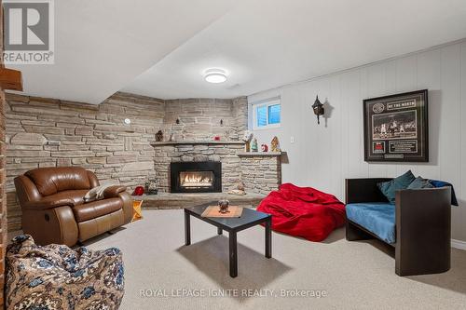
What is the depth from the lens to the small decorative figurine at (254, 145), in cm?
461.3
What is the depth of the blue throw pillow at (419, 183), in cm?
232.7
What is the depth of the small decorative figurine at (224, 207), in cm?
240.8
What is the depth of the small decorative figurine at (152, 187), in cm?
458.2
